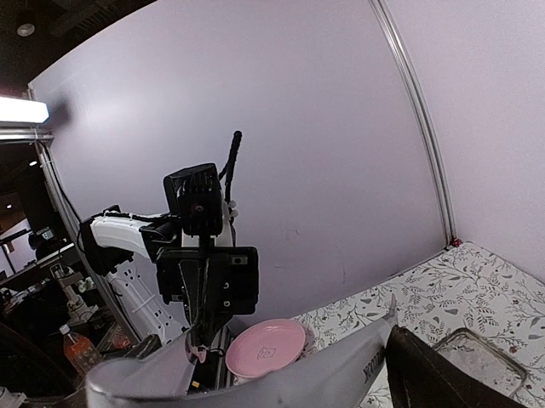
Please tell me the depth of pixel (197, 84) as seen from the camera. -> 667 mm
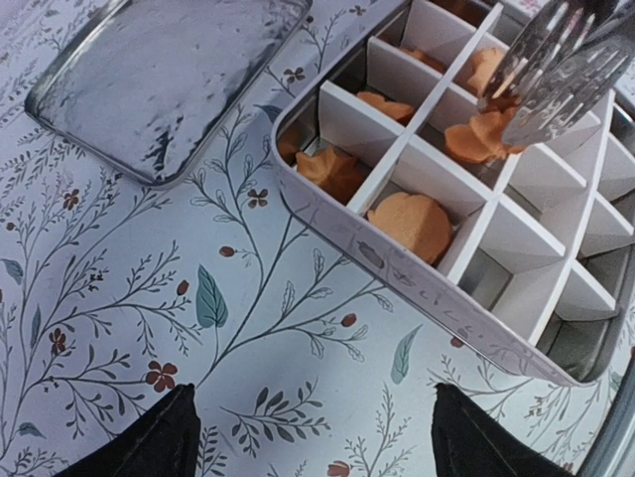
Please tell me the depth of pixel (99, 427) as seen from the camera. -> 146 mm
